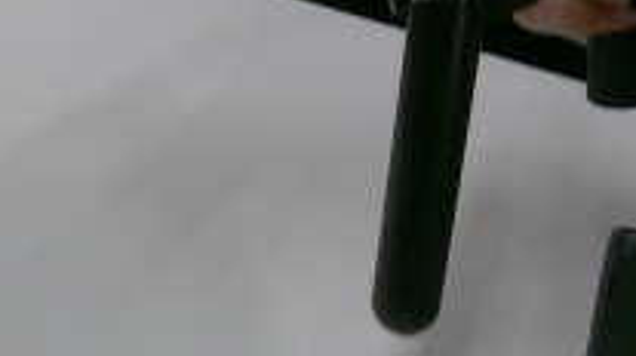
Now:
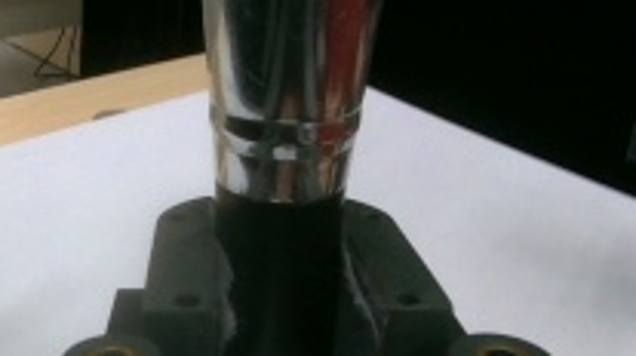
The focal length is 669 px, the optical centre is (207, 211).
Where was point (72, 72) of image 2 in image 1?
out of view
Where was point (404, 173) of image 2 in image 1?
[236, 51]
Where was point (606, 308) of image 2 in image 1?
hidden
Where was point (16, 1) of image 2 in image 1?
out of view
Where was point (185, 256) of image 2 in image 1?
on the gripper
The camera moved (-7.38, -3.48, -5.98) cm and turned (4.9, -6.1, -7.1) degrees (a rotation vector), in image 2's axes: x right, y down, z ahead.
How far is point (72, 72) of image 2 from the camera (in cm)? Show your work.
Match in image 1: out of view, so can't triangulate
Depth: about 211.2 cm
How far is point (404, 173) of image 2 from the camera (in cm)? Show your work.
Match in image 1: (236, 51)
Lens distortion: small
With the camera's turn undone = (236, 51) rotated by (-4.9, 6.1, 7.1) degrees = (323, 118)
Shift in x = 323 - 404 = -81 px
Pixels from centre = 323 - 207 = 116 px
Depth = (focal length * move right - pixels from centre * move ahead) / shift = (669 * (-7.38) - 116 * (-5.98)) / (-81) = (-4937.22 - (-693.68)) / (-81) = -4243.54 / (-81) = 52.4 cm
